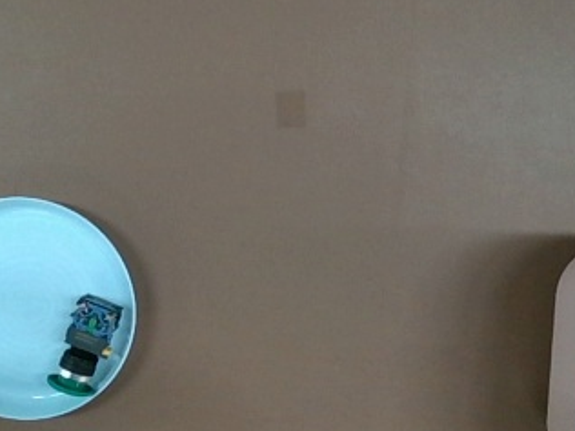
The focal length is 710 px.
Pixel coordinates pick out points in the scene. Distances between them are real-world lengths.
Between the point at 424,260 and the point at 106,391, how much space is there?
11.47 inches

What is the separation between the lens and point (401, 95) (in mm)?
587

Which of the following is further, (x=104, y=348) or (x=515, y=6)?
(x=515, y=6)

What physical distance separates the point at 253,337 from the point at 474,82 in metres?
0.278

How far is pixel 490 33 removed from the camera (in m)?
0.587

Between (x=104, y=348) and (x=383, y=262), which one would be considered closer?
(x=104, y=348)

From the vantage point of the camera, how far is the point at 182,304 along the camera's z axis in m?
0.588

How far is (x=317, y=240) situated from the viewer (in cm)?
58.9

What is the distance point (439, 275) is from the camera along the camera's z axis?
592 millimetres

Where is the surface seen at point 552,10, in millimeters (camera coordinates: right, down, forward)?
(215, -166, 588)

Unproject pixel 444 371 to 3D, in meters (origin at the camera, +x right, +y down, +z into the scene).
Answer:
(0.134, 0.134, 0.595)

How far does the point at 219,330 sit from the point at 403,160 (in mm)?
208

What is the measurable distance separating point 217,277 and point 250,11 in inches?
8.57

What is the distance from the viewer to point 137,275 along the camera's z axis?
1.924 ft

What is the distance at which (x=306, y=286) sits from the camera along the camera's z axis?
0.590 meters

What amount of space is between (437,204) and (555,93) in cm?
13.3

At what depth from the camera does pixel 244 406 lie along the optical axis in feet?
1.942

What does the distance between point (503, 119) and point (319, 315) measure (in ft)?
0.730

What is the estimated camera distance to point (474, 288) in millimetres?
593

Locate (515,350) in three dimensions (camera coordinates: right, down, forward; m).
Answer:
(0.195, 0.116, 0.596)
